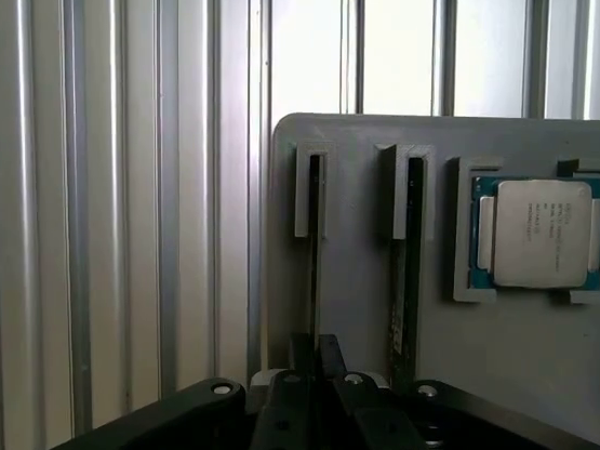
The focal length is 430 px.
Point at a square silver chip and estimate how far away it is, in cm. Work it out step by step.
Pixel: (542, 214)
Endpoints: (539, 288), (545, 180)
Span in the image = √((545 − 539)² + (288 − 180)²) = 108 px
True span ≈ 4.2 cm
Distance = focal length × true span ÷ span in the image = 430 × 4.2 ÷ 108 = 16.7 cm
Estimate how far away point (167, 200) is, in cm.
18.7
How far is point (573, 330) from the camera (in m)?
0.18
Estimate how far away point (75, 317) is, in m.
0.19
